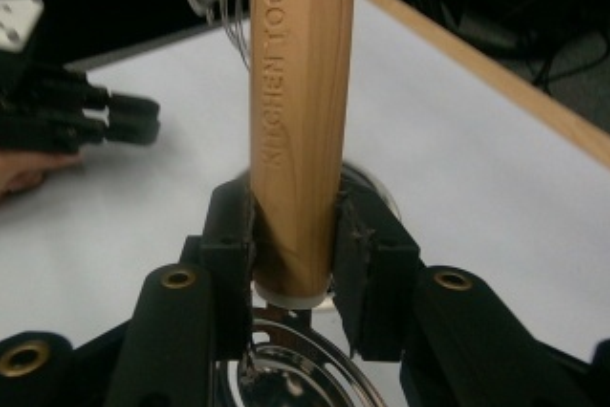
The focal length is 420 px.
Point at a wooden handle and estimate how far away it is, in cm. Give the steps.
Position in the image: (299, 130)
Opposite edges: (252, 131), (343, 133)
Span in the image = sqrt((343 - 252)^2 + (133 - 131)^2) = 91 px
Physical span: about 2.0 cm
Distance = focal length * physical span / span in the image = 420 * 2.0 / 91 = 9.2 cm
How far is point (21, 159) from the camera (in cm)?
31.7
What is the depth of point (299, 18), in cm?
8.3
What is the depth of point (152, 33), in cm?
141.2
